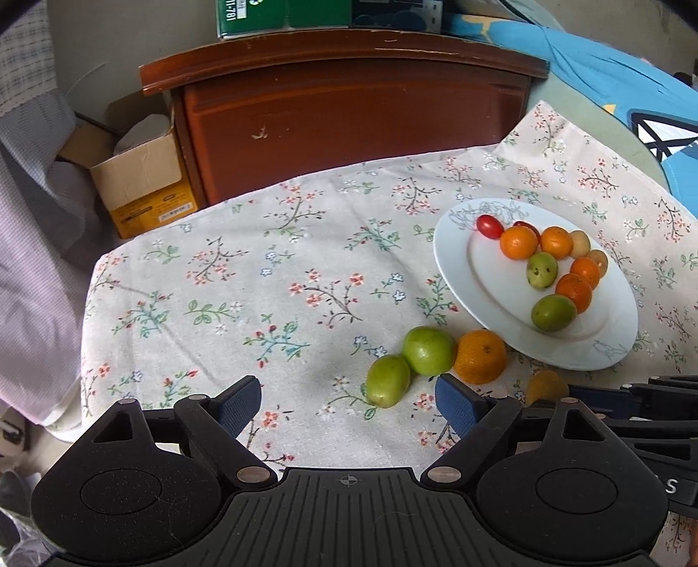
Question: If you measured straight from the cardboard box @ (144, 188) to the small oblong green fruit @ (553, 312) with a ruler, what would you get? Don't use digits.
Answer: Forty-seven centimetres.

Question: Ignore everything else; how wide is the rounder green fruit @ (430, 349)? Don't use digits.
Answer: Three centimetres.

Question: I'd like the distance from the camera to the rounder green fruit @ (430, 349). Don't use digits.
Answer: Eighteen centimetres.

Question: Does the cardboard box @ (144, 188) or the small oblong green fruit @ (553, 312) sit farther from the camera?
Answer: The cardboard box.

